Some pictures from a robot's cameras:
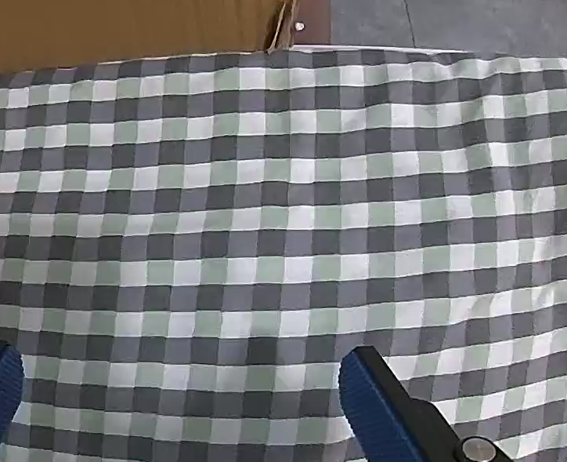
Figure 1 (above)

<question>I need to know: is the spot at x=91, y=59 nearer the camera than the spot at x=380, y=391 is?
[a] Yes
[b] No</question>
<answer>[b] No</answer>
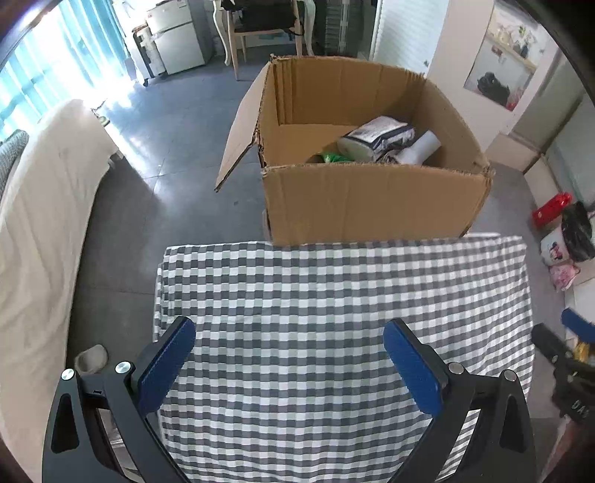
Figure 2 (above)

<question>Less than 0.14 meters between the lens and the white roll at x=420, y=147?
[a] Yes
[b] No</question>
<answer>[b] No</answer>
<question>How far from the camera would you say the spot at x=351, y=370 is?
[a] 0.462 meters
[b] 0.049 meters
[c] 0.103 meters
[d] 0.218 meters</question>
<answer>[d] 0.218 meters</answer>
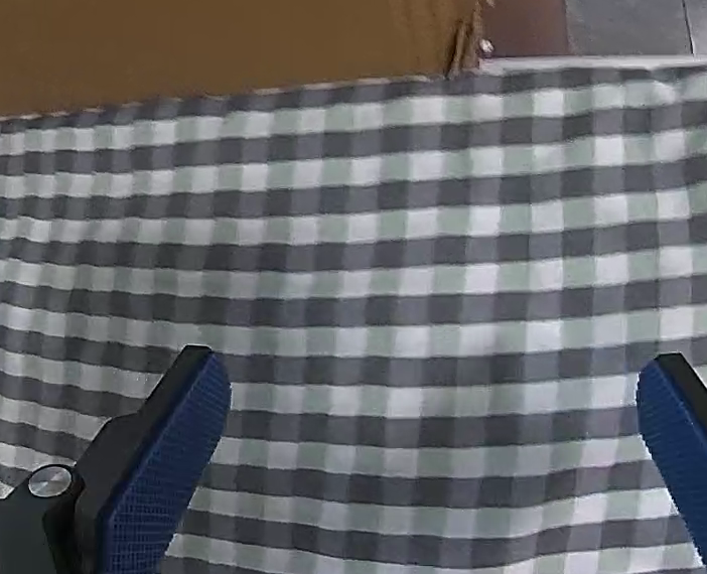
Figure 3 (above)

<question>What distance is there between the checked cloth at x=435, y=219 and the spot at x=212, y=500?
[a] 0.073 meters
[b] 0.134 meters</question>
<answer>[b] 0.134 meters</answer>
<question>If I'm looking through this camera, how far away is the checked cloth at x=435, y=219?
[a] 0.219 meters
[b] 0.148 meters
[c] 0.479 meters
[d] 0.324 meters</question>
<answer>[a] 0.219 meters</answer>
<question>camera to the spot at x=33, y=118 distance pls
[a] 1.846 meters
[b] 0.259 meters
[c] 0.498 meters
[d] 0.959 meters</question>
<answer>[b] 0.259 meters</answer>
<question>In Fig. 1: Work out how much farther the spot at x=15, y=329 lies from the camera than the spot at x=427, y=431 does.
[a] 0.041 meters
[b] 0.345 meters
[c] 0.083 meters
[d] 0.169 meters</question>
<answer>[c] 0.083 meters</answer>
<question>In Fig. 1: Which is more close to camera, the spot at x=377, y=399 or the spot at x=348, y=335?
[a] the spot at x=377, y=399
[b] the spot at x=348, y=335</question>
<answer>[a] the spot at x=377, y=399</answer>
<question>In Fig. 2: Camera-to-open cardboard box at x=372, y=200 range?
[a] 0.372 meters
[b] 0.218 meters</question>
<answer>[b] 0.218 meters</answer>
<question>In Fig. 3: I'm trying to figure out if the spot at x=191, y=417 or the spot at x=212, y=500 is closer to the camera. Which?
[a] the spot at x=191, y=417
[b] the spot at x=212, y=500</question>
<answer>[a] the spot at x=191, y=417</answer>
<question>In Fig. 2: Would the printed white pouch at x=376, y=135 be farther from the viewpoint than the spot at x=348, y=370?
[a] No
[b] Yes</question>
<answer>[b] Yes</answer>
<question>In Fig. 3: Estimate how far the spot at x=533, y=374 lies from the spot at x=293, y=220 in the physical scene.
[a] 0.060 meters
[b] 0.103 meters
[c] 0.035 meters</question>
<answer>[b] 0.103 meters</answer>
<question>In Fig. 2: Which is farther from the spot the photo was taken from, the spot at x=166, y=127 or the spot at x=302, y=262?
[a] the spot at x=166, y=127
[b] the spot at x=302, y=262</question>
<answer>[a] the spot at x=166, y=127</answer>
